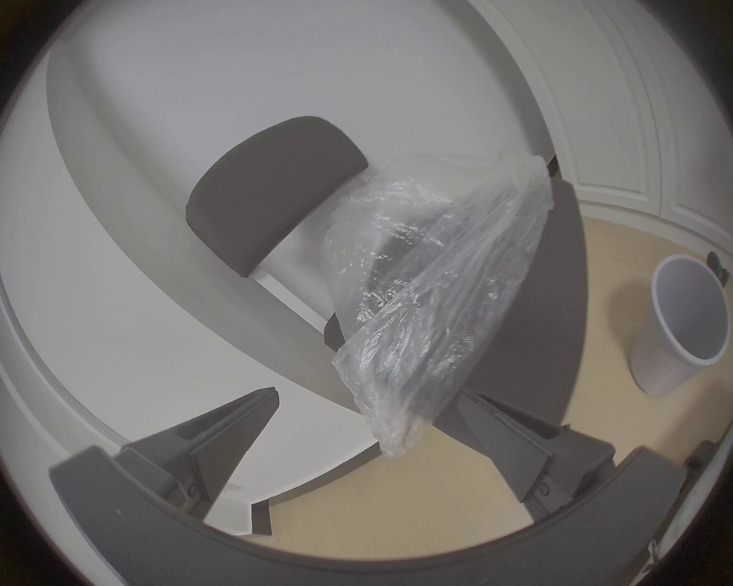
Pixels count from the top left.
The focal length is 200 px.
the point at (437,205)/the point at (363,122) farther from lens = the point at (363,122)
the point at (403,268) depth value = 19.1 cm
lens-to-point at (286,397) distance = 33.7 cm
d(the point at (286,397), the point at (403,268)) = 32.7 cm
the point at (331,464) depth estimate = 48.3 cm
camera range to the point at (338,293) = 21.8 cm
